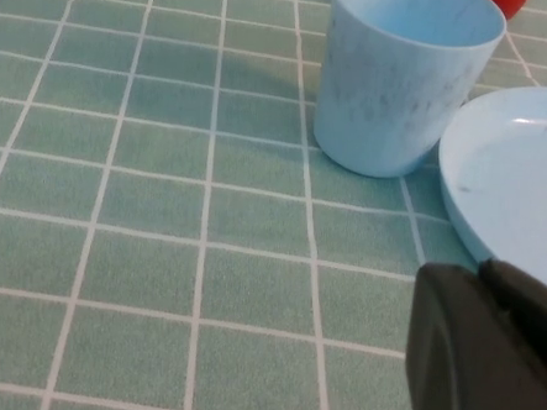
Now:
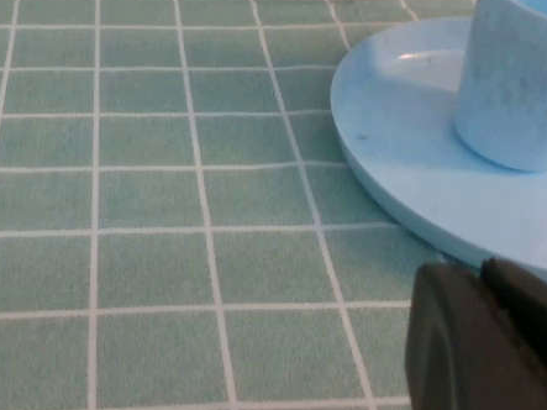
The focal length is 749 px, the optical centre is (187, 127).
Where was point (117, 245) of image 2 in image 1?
[224, 260]
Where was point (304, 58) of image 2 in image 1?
hidden
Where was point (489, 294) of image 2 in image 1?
on the gripper
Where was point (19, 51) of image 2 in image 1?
[144, 60]
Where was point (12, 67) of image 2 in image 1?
[137, 74]
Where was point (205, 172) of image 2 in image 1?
[314, 205]
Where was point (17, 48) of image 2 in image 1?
[143, 57]
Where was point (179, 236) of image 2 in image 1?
[284, 263]
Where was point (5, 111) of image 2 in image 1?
[127, 114]
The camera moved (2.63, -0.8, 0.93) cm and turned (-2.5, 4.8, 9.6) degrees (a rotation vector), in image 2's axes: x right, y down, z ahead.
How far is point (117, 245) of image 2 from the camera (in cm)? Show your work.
In image 1: (224, 260)
Lens distortion: small
With the camera's turn undone = (224, 260) rotated by (2.5, -4.8, -9.6) degrees = (180, 224)
Shift in x = 180 - 117 = 63 px
Pixels from centre = 180 - 187 = -7 px
Depth = (focal length * move right - pixels from centre * move ahead) / shift = (749 * 2.63 - (-7) * 0.93) / 63 = (1969.87 - (-6.51)) / 63 = 1976.38 / 63 = 31.4 cm
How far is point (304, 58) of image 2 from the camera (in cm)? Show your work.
In image 1: hidden, so can't triangulate
Estimated depth ~ 43.5 cm
